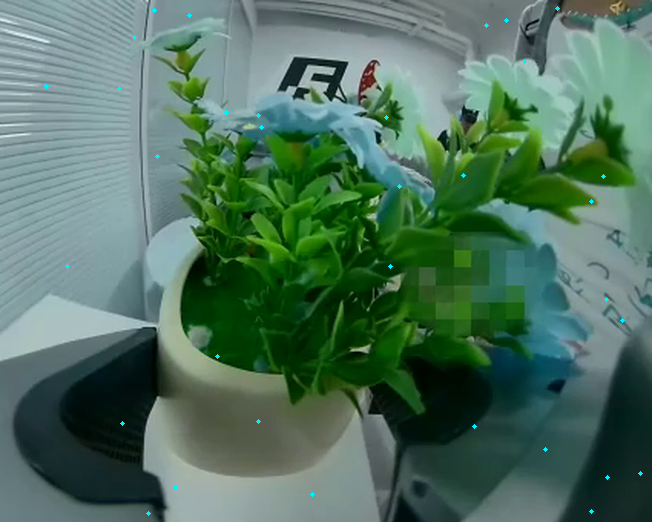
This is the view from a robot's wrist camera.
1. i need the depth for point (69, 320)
It's roughly 0.26 meters from the lens.
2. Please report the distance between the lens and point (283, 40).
Maybe 2.06 meters.
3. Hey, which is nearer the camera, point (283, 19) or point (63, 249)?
That would be point (63, 249).
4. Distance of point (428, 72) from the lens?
Maybe 2.52 meters.
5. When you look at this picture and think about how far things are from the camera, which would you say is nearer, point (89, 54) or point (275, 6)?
Point (89, 54) is the nearer one.
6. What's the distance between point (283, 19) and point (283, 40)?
Best guess: 0.33 meters.
